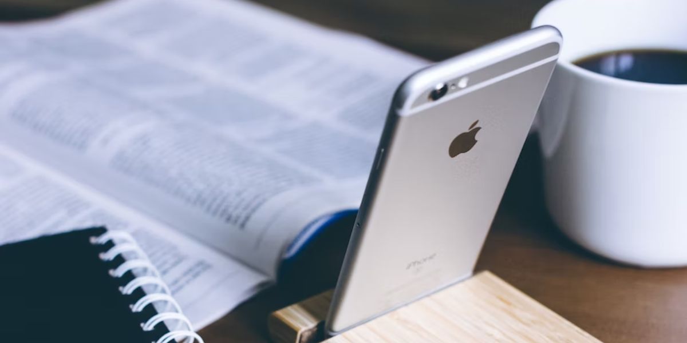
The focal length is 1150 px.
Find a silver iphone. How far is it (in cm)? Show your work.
Pixel: (441, 175)
Opposite edges: (334, 333), (533, 28)
Size in pixels = sqrt((533 - 334)**2 + (333 - 28)**2) = 364 px
Physical size ~ 13.6 cm
Depth = focal length * physical size / size in pixels = 1150 * 13.6 / 364 = 43.0 cm
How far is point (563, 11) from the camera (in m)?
0.517
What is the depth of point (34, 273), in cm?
47.1
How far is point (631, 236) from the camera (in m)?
0.501
